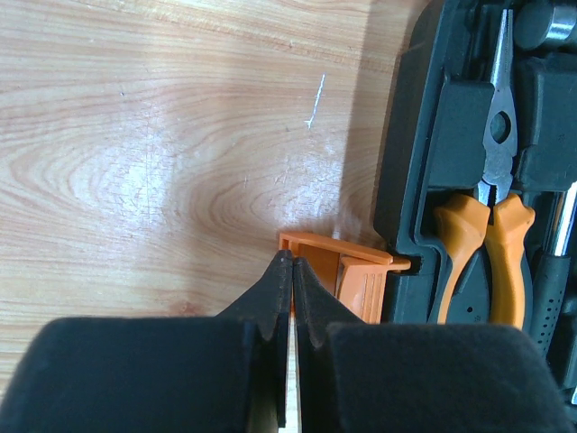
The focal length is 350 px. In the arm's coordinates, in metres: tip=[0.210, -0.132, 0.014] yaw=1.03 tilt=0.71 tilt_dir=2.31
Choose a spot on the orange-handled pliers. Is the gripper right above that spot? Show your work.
Orange-handled pliers: pixel (465, 227)
Where the gripper would land: (288, 257)
Gap right in the image: about 0.065 m
Gap up in the image: about 0.018 m
Image right, in the arm's axes = (cos(yaw), sin(yaw)) = (cos(1.03), sin(1.03)) = (0.515, 0.857)
Image up, in the arm's axes = (-sin(yaw), cos(yaw)) = (-0.857, 0.515)
Move = gap right * image right + gap up * image up = 0.065 * (0.515, 0.857) + 0.018 * (-0.857, 0.515) = (0.018, 0.065) m
Goal = tip + move = (0.210, -0.132) + (0.018, 0.065) = (0.228, -0.067) m
Length of the move = sqrt(0.018^2 + 0.065^2) = 0.067 m
Lined up (within 0.02 m)? 0.067 >= 0.02, so no
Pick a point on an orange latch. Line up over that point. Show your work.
Orange latch: pixel (367, 265)
Where the gripper would land: (288, 257)
Gap right in the image: about 0.022 m
Gap up in the image: about 0.006 m (measured parallel to the ground, though from here the point appears below the landing spot)
Image right, in the arm's axes = (cos(yaw), sin(yaw)) = (cos(1.03), sin(1.03)) = (0.515, 0.857)
Image up, in the arm's axes = (-sin(yaw), cos(yaw)) = (-0.857, 0.515)
Move = gap right * image right + gap up * image up = 0.022 * (0.515, 0.857) + 0.006 * (-0.857, 0.515) = (0.006, 0.022) m
Goal = tip + move = (0.210, -0.132) + (0.006, 0.022) = (0.216, -0.110) m
Length of the move = sqrt(0.006^2 + 0.022^2) = 0.023 m
Already lined up (within 0.02 m)? 0.023 >= 0.02, so no
